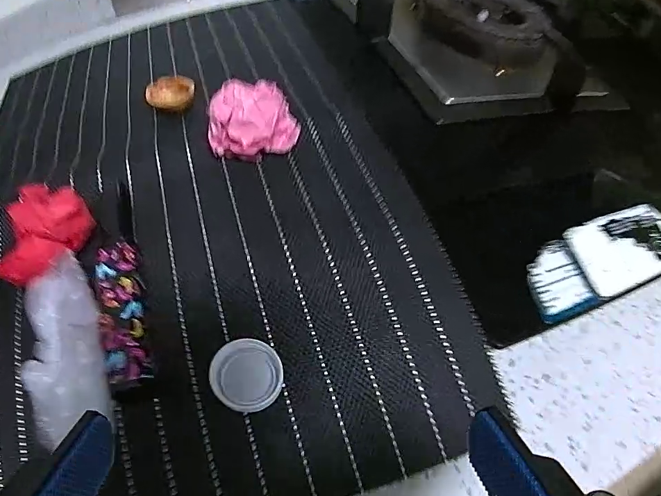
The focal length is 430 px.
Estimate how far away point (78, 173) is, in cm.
25.9
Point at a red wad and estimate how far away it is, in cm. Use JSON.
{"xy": [45, 229], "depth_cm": 19.2}
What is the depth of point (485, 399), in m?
0.182
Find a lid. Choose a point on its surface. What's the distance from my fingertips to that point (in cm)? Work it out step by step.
Where the fingertips would meet: pixel (289, 413), depth: about 12.9 cm
Lid: pixel (246, 375), depth: about 18.7 cm
Ahead = object depth - fingertip depth = 18.7 - 12.9 = 5.8 cm
Right of the fingertips: about -1.8 cm
Down from the fingertips: about -0.1 cm
Distance = sqrt(ahead^2 + right^2 + down^2) = sqrt(5.8^2 + (-1.8)^2 + (-0.1)^2) = 6.1 cm
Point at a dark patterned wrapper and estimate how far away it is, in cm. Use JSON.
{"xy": [125, 309], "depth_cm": 18.6}
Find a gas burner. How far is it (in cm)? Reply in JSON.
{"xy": [482, 17], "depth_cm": 26.8}
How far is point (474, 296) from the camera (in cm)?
20.3
